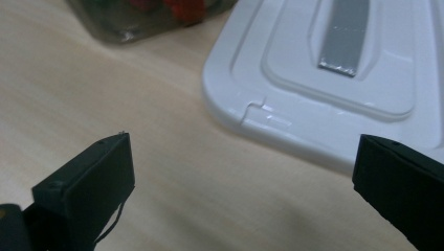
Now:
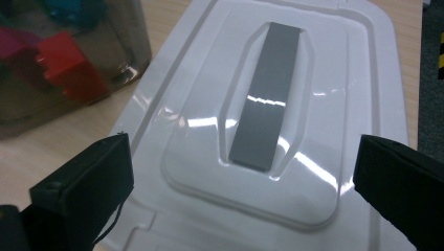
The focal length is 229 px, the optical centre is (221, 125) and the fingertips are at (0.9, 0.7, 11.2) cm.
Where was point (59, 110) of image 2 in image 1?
[161, 28]
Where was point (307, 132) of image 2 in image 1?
[383, 49]
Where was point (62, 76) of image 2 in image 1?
out of view
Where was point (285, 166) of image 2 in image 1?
[368, 73]
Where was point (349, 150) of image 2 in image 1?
[420, 67]
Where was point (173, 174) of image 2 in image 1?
[274, 69]
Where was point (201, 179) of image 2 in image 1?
[297, 76]
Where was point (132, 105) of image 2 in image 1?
[227, 28]
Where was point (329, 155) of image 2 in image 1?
[404, 67]
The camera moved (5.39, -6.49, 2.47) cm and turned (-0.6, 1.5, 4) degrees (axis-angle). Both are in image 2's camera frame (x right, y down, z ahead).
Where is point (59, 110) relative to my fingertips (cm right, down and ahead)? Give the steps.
In image 1: (161, 28)
Lens distortion: small
Without the rotation = (161, 28) rotated by (0.6, -1.5, -4) degrees = (147, 29)
Disparity in x = 147 - 59 = 88 px
Pixels from centre = 147 - 221 = -74 px
Depth = (focal length * move right - pixels from centre * move ahead) / disparity = (229 * 5.39 - (-74) * 2.47) / 88 = (1234.31 - (-182.78)) / 88 = 1417.09 / 88 = 16.1 cm
Right of the camera: about -11.6 cm
Down from the camera: about -1.1 cm
Offset = (right, down, depth) - fingertips = (-11.6, -1.1, 16.1) - (0.9, 0.7, 11.2) = (-12.5, -1.8, 4.9) cm
Between the fingers? no
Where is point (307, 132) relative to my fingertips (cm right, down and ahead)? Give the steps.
In image 1: (383, 49)
Lens distortion: small
Without the rotation = (383, 49) rotated by (0.6, -1.5, -4) degrees = (369, 37)
Disparity in y = 37 - 132 = -95 px
Pixels from centre = 37 - 125 = -88 px
Depth = (focal length * move down - pixels from centre * move ahead) / disparity = (229 * (-6.49) - (-88) * 2.47) / (-95) = (-1486.21 - (-217.36)) / (-95) = -1268.85 / (-95) = 13.4 cm
Right of the camera = (x - centre x) * depth / focal length = (307 - 221) * 13.4 / 229 = 5.0 cm
Down from the camera = (y - centre y) * depth / focal length = (132 - 125) * 13.4 / 229 = 0.4 cm
Offset = (right, down, depth) - fingertips = (5.0, 0.4, 13.4) - (0.9, 0.7, 11.2) = (4.1, -0.3, 2.2) cm
Between the fingers? no
